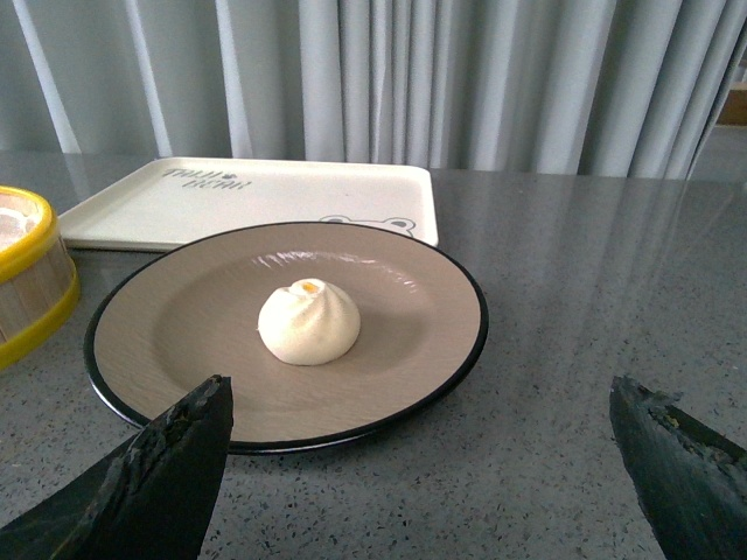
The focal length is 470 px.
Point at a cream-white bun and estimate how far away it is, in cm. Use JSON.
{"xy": [308, 321], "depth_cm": 25.4}
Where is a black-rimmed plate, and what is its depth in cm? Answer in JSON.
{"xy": [176, 316], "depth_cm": 28.7}
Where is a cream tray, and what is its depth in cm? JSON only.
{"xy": [252, 198], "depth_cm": 55.9}
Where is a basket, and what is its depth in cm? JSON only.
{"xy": [29, 287], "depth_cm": 30.2}
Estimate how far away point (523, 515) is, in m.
0.21
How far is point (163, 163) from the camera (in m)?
0.65
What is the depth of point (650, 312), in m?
0.36
